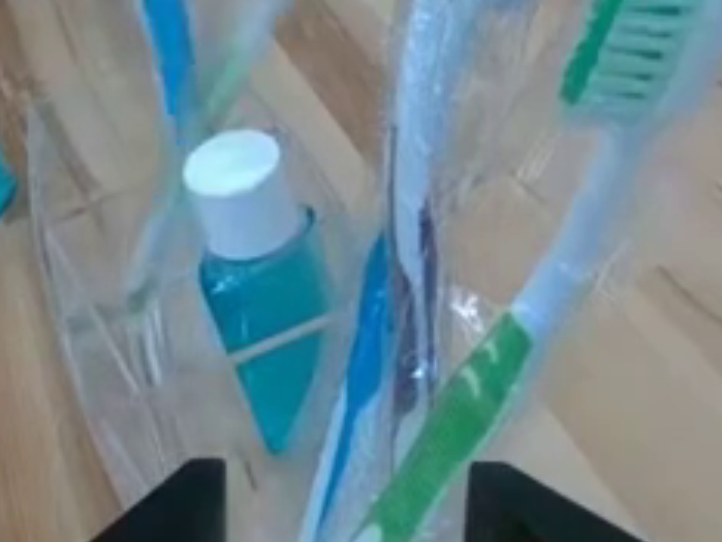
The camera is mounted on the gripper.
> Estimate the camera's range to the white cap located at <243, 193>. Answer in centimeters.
Roughly 21.8 centimeters from the viewpoint.
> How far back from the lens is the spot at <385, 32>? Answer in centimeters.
It's 42.6 centimeters away.
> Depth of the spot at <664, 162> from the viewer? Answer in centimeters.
It's roughly 34.1 centimeters from the lens.
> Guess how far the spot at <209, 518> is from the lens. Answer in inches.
Looks like 3.4 inches.
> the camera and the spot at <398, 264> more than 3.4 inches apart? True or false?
true
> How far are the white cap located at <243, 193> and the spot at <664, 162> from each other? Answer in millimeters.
Straight line: 175 millimeters.
